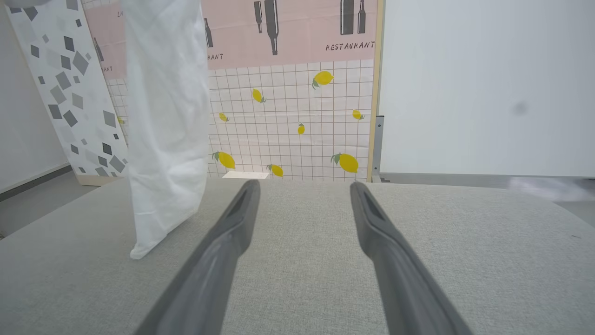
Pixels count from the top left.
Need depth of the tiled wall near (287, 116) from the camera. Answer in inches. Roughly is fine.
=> The tiled wall near (287, 116) sits about 38 in away.
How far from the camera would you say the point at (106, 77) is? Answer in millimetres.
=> About 1071 mm.
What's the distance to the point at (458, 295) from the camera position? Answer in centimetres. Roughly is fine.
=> About 24 cm.
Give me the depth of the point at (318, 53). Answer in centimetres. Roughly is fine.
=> Maybe 86 cm.
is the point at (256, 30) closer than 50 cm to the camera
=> no
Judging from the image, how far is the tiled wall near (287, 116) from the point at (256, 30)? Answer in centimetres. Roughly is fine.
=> Around 35 cm.
